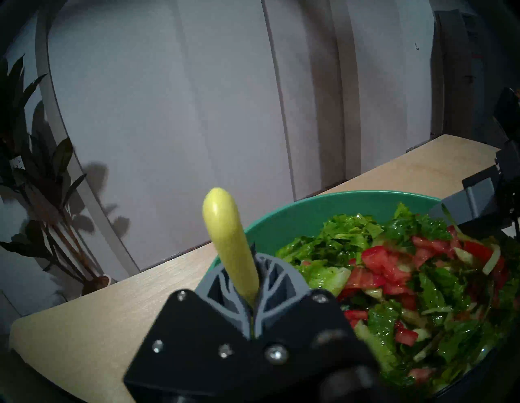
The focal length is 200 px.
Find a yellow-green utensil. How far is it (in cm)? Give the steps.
Pixel: (230, 244)
Endpoints: (217, 252), (247, 243)
Apparent size = sqrt((247 - 217)**2 + (252 - 243)**2) = 31 px
Actual size ~ 1.2 cm
Depth = focal length * actual size / apparent size = 200 * 1.2 / 31 = 7.7 cm
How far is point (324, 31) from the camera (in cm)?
141.0
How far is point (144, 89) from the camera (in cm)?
106.0
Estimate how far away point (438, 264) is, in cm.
10.6
